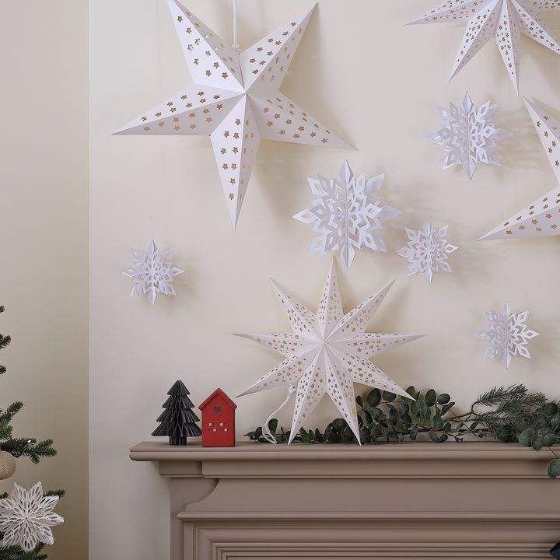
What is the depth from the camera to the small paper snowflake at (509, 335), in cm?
172.5
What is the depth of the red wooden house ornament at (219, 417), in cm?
167.5
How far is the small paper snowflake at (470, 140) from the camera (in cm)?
171.4
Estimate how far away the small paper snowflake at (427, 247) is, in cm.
172.9
